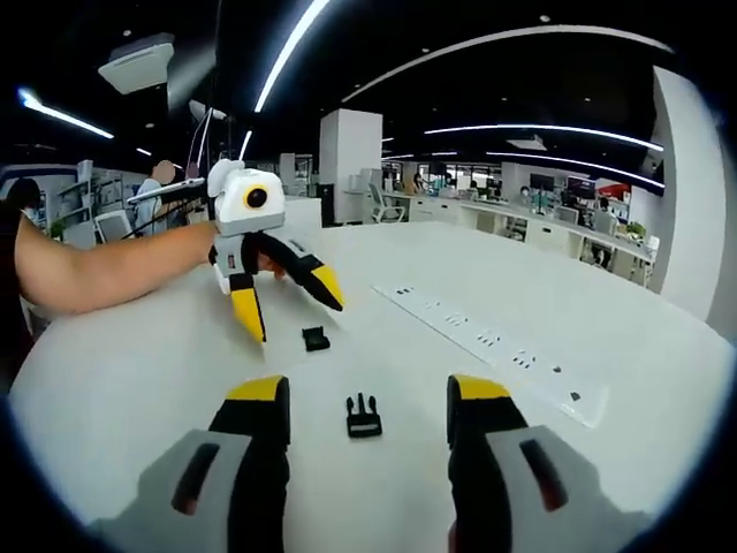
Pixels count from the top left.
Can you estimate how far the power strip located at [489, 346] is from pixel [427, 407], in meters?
0.095m.
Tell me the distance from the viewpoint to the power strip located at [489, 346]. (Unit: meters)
0.195m.
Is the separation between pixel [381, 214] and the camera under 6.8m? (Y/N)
Y.
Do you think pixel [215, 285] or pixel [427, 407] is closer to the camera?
Pixel [427, 407].
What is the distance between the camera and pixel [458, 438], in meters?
0.067m.
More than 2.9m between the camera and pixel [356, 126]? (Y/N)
Y.
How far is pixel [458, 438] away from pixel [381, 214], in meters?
3.241m.
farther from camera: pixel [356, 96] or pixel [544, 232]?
Pixel [356, 96].
